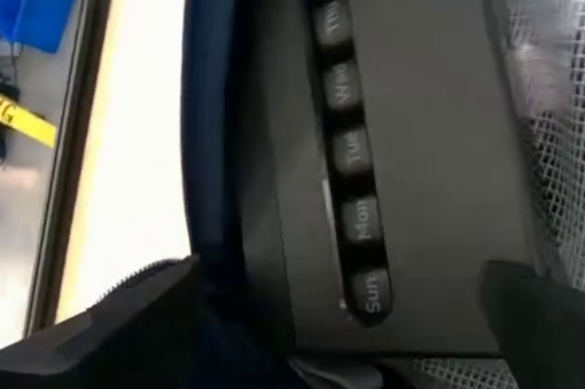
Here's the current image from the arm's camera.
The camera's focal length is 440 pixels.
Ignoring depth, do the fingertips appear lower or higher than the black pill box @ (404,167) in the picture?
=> Lower
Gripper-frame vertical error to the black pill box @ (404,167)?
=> Up: 2.5 cm
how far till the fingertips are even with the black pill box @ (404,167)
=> 2.3 cm
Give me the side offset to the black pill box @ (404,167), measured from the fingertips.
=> Right: 2.0 cm
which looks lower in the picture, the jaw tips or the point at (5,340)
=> The point at (5,340)
